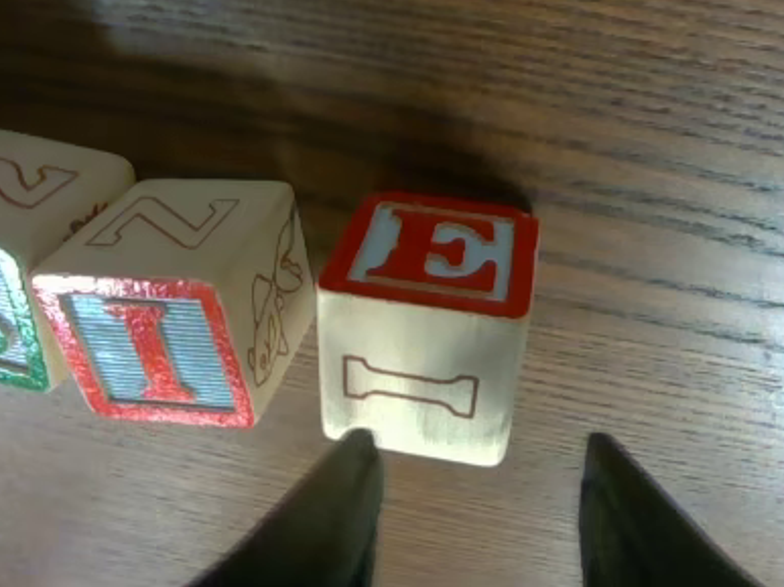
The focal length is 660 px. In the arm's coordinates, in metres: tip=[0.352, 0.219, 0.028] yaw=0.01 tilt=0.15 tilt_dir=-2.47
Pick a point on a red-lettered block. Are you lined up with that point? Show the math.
Red-lettered block: pixel (429, 275)
Where the gripper would land: (479, 433)
Offset right in the picture ≈ -0.008 m
Offset up in the picture ≈ 0.023 m
Picture right, in the arm's axes = (cos(yaw), sin(yaw)) = (cos(0.01), sin(0.01)) = (1.000, 0.010)
Picture up, in the arm's axes = (-sin(yaw), cos(yaw)) = (-0.010, 1.000)
Move = offset right × picture right + offset up × picture up = -0.008 × (1.000, 0.010) + 0.023 × (-0.010, 1.000) = (-0.008, 0.023) m
Target = tip + move = (0.352, 0.219) + (-0.008, 0.023) = (0.344, 0.242) m
Distance to move = √((-0.008)² + 0.023²) = 0.024 m
Lined up (within 0.02 m)? 0.024 ≥ 0.02, so no
